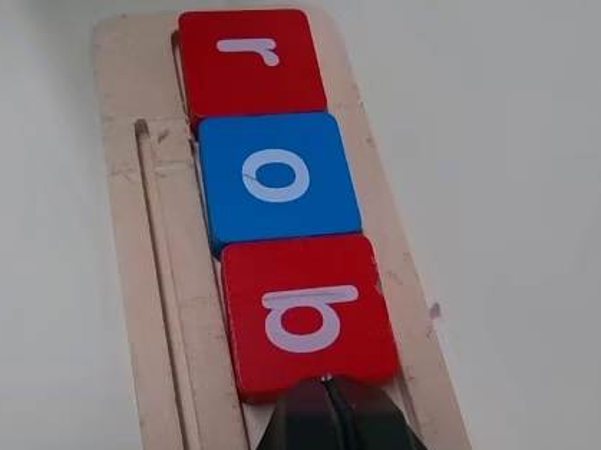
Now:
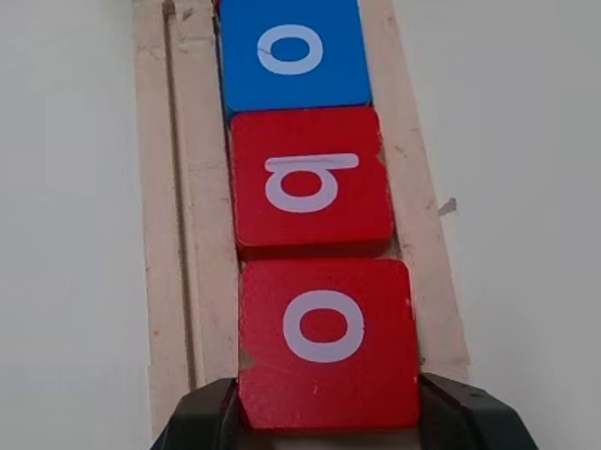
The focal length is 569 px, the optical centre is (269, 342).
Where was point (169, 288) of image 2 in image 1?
[167, 441]
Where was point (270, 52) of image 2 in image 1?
[255, 178]
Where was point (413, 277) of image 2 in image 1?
[422, 410]
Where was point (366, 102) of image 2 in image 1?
[358, 229]
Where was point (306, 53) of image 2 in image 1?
[292, 179]
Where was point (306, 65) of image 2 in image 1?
[293, 191]
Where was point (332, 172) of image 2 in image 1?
[332, 307]
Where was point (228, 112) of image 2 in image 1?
[217, 243]
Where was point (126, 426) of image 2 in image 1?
out of view
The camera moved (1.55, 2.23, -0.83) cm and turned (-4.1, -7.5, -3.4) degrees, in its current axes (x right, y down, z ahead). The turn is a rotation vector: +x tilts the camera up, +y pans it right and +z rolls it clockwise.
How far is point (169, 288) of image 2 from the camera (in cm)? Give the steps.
Same point in image 1: (167, 441)
Lens distortion: small
With the camera's turn undone = (167, 441) rotated by (4.1, 7.5, 3.4) degrees = (239, 394)
Shift in y = 394 - 288 = 106 px
Pixels from centre = 394 - 342 = 52 px
Depth = (focal length × move down - pixels from centre × move ahead) / shift = (569 × 2.23 - 52 × (-0.83)) / 106 = (1268.87 - (-43.16)) / 106 = 1312.03 / 106 = 12.4 cm
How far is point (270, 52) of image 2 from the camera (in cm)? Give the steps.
Same point in image 1: (255, 178)
Lens distortion: small
With the camera's turn undone = (255, 178) rotated by (4.1, 7.5, 3.4) degrees = (342, 133)
Shift in y = 133 - 52 = 81 px
Pixels from centre = 133 - 342 = -209 px
Depth = (focal length × move down - pixels from centre × move ahead) / shift = (569 × 2.23 - (-209) × (-0.83)) / 81 = (1268.87 - 173.47) / 81 = 1095.4 / 81 = 13.5 cm
